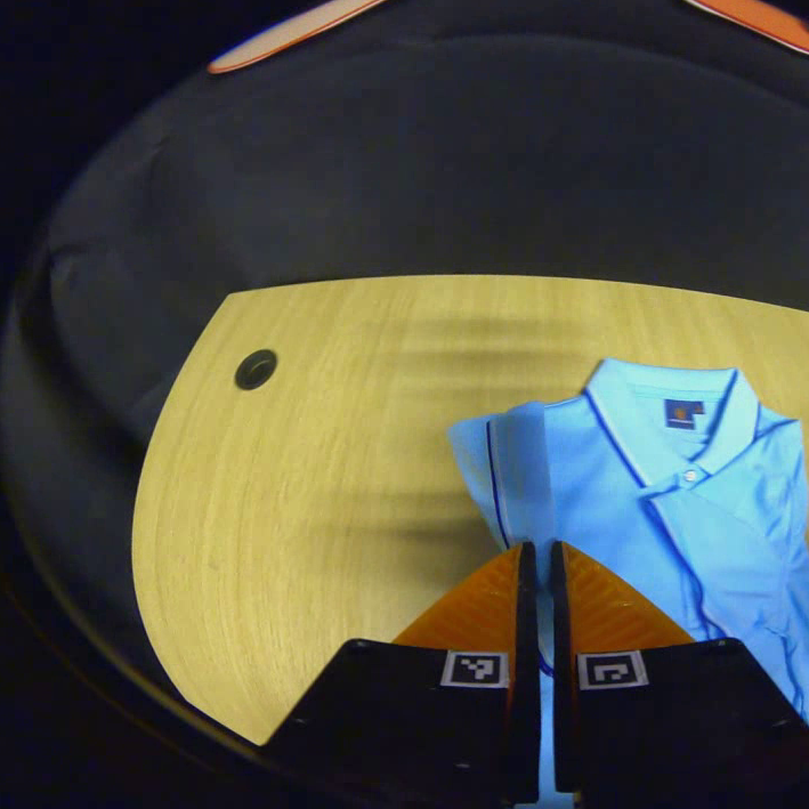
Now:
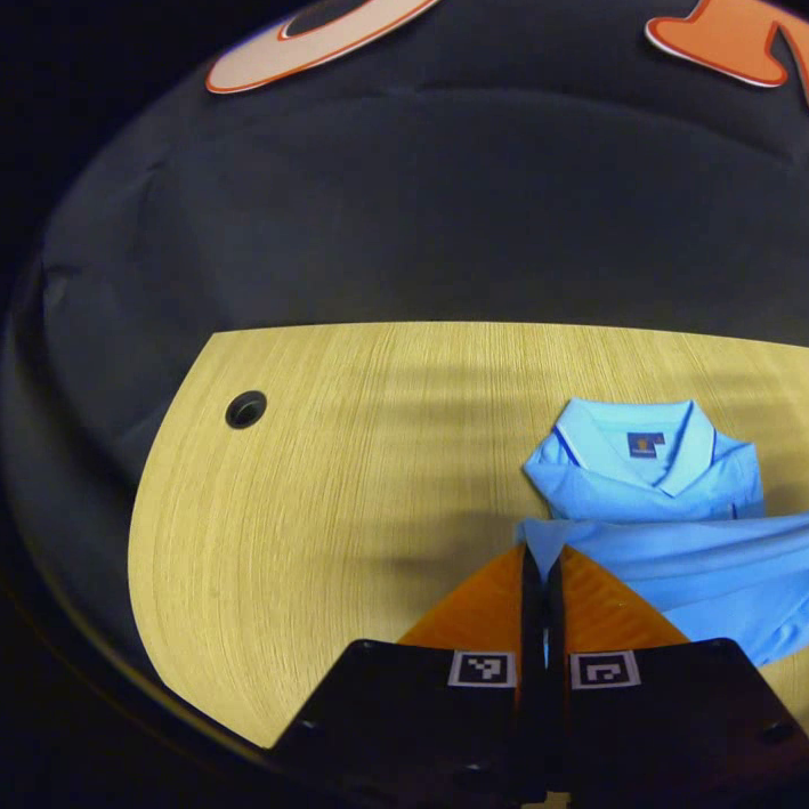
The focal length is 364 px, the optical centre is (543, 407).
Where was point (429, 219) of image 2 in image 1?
[450, 164]
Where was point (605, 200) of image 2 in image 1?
[644, 145]
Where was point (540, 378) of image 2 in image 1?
[571, 334]
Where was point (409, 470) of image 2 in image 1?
[422, 432]
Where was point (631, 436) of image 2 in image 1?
[668, 403]
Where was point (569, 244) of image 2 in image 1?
[605, 192]
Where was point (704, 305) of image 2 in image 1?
[750, 267]
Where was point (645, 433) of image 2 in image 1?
[683, 400]
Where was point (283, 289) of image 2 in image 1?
[296, 244]
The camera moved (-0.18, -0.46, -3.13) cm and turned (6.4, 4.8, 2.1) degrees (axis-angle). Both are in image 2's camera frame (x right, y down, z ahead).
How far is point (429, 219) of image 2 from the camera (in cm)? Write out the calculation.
Same point in image 1: (450, 164)
Lens distortion: too large to triangulate
Estimated depth ≈ 27.8 cm
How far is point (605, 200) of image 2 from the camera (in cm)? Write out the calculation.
Same point in image 1: (644, 145)
Lens distortion: too large to triangulate
Estimated depth ≈ 26.8 cm
